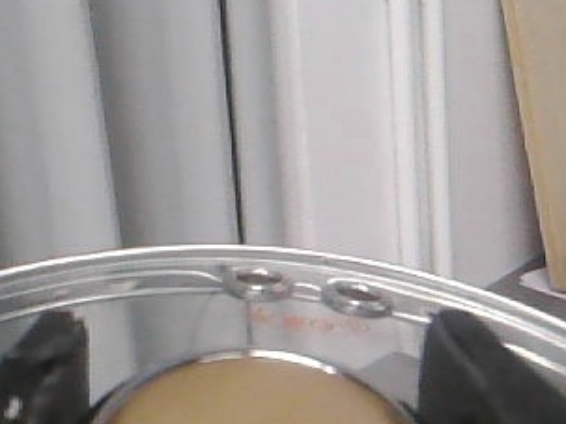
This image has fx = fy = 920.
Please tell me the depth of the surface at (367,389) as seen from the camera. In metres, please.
It's about 0.105m away.
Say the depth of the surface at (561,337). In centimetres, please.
Its depth is about 20.1cm.
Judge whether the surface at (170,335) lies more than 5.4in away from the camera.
yes
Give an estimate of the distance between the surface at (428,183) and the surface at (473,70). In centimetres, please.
Estimated: 12.4cm.
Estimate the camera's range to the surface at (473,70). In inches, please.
35.1in.
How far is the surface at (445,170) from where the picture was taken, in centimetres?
It's roughly 85.9cm from the lens.
